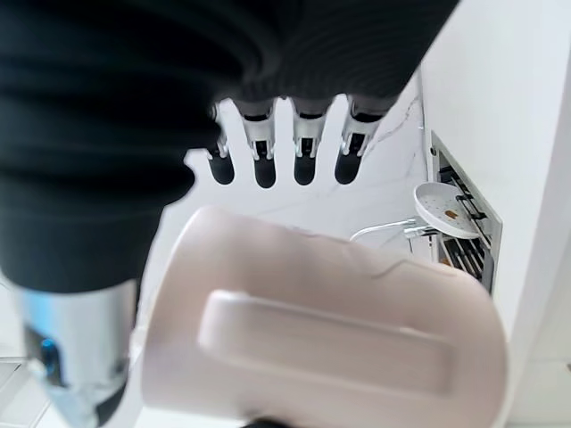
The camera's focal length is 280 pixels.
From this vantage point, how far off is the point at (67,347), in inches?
2.7
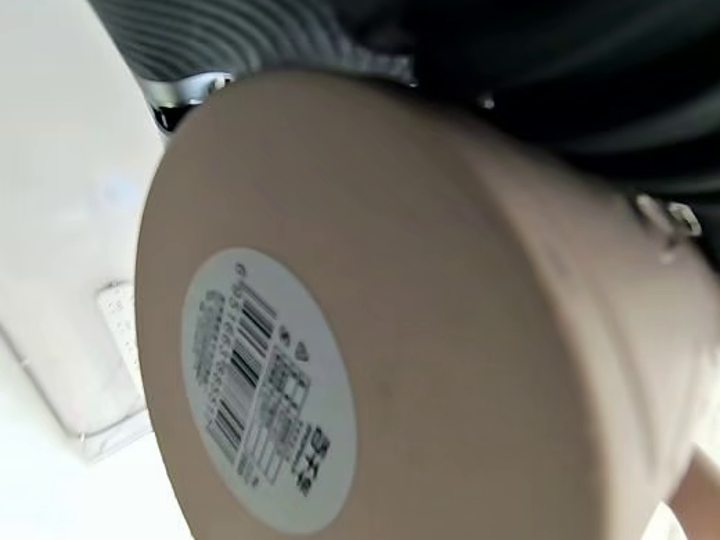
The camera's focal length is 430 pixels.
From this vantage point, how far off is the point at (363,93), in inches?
2.1
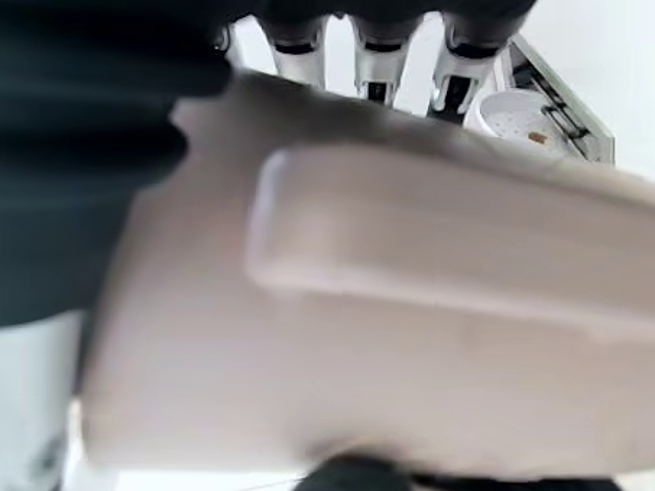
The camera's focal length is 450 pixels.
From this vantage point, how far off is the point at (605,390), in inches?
3.9
